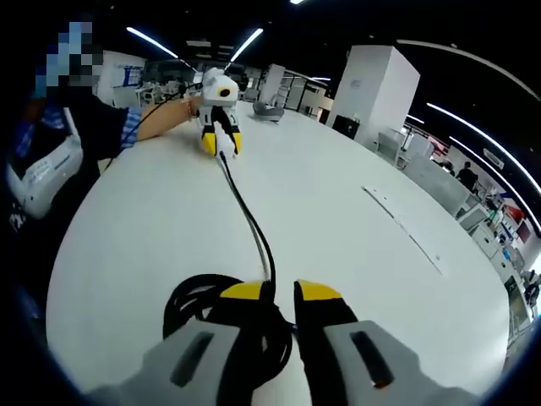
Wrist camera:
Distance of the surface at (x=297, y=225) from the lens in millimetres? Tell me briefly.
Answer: It's roughly 233 mm from the lens.
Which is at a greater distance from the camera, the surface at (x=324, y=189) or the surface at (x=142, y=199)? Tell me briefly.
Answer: It would be the surface at (x=324, y=189).
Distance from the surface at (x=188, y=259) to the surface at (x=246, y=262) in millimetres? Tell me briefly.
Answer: It's about 58 mm.
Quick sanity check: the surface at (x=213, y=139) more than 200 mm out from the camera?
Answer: yep
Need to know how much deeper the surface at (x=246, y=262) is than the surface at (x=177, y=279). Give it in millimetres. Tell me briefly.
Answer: The surface at (x=246, y=262) is 39 mm farther back.
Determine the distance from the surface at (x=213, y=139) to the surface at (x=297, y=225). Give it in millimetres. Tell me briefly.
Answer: They're about 231 mm apart.
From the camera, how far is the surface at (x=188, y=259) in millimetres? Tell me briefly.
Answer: Roughly 147 mm from the viewpoint.
